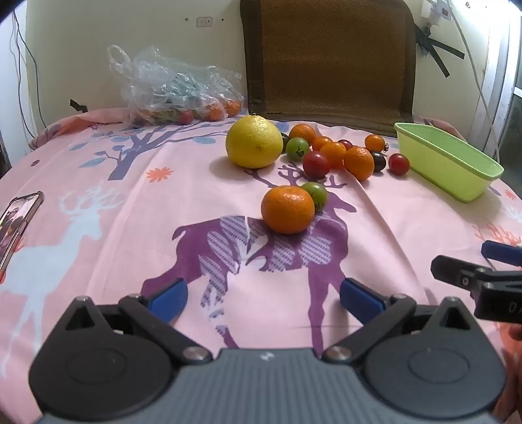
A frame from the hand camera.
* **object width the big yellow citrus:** 6.0 cm
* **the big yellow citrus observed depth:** 23.5 cm
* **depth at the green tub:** 22.9 cm
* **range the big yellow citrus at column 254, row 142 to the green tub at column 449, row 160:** 23.5 cm
